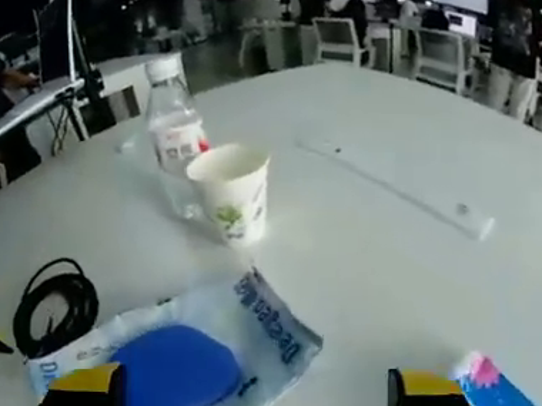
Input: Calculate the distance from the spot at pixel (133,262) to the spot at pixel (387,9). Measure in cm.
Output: roughly 362.2 centimeters
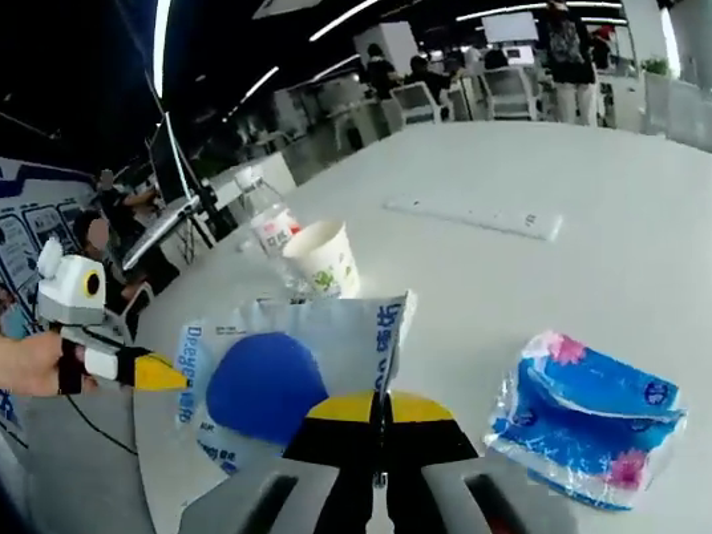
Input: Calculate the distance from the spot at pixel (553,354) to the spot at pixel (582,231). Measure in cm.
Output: roughly 18.9 centimeters
